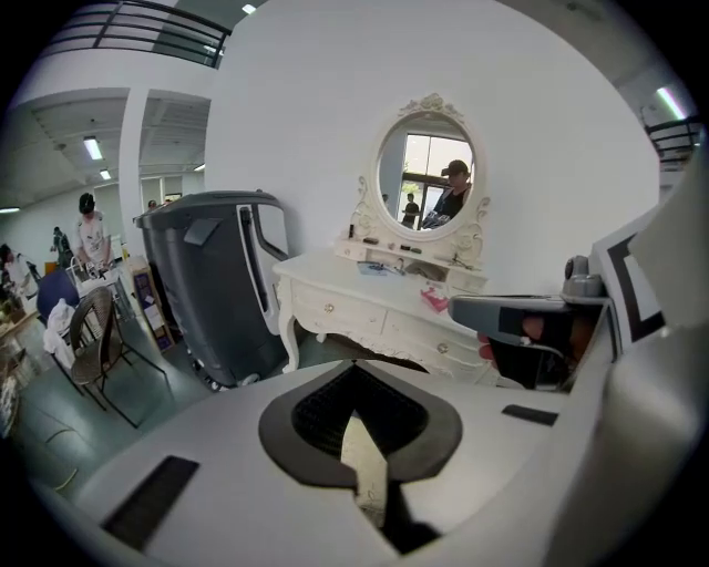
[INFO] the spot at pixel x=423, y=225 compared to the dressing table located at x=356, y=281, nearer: The dressing table located at x=356, y=281
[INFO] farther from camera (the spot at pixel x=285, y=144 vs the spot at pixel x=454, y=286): The spot at pixel x=285, y=144
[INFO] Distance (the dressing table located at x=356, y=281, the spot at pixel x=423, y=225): 447 mm
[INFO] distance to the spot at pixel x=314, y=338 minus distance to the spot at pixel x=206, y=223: 834 mm
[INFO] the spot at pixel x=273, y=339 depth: 932 mm
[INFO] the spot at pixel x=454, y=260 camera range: 696 mm
